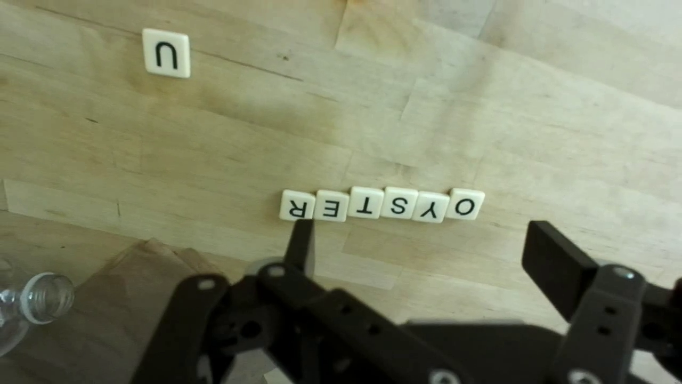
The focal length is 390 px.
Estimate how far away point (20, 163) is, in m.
0.206
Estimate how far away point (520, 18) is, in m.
0.171
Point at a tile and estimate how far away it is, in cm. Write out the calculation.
Pixel: (164, 44)
Opposite edges: (143, 51), (189, 55)
Apparent size = √((189 - 143)² + (55 - 51)²) = 46 px
Real size ≈ 2.0 cm
Depth = focal length · real size / apparent size = 390 · 2.0 / 46 = 17.0 cm
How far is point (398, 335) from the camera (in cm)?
8.1
